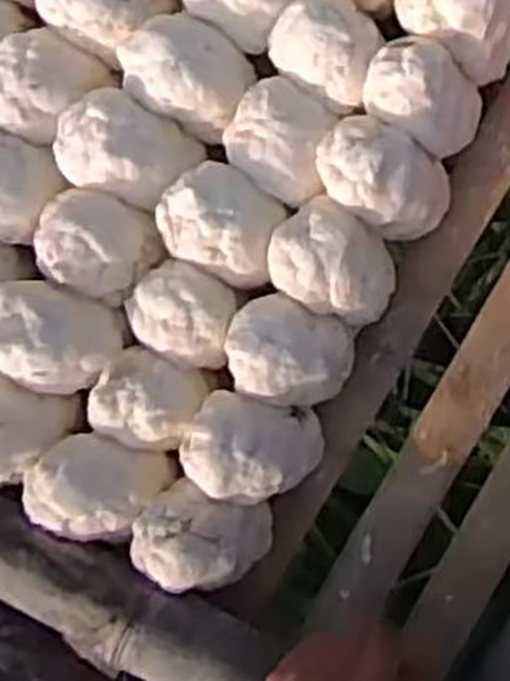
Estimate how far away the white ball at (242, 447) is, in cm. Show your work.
Edge pixels: (178, 448), (323, 448)
Physical size: about 9.4 cm
Size in pixels = 323 - 178 = 145 px
Focal length: about 990 px
Distance = focal length * physical size / size in pixels = 990 * 9.4 / 145 = 64.2 cm
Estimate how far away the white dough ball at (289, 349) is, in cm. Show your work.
Edge pixels: (224, 349), (354, 349)
Physical size: about 8.6 cm
Size in pixels = 354 - 224 = 130 px
Distance = focal length * physical size / size in pixels = 990 * 8.6 / 130 = 65.5 cm
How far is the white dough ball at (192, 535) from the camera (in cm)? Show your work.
Edge pixels: (131, 535), (272, 535)
Physical size: about 9.1 cm
Size in pixels = 272 - 131 = 141 px
Distance = focal length * physical size / size in pixels = 990 * 9.1 / 141 = 63.9 cm
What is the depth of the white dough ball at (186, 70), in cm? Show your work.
Edge pixels: (120, 45), (233, 114)
Physical size: about 8.8 cm
Size in pixels = sqrt((233 - 120)^2 + (114 - 45)^2) = 132 px
Distance = focal length * physical size / size in pixels = 990 * 8.8 / 132 = 66.0 cm
